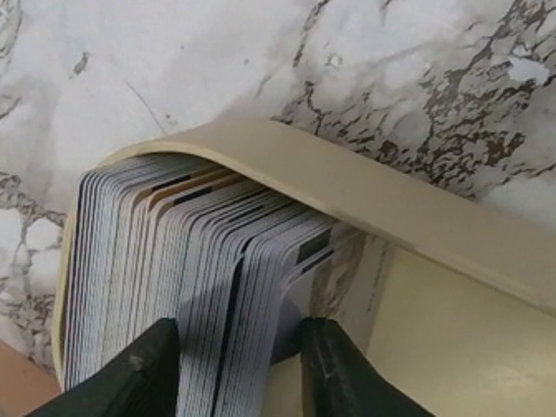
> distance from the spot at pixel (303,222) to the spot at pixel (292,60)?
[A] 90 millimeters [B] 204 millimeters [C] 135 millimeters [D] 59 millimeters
[D]
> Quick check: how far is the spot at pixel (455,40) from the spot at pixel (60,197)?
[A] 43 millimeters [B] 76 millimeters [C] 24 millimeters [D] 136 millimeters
[D]
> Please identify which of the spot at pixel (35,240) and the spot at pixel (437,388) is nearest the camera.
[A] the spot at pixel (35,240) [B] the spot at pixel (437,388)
[B]
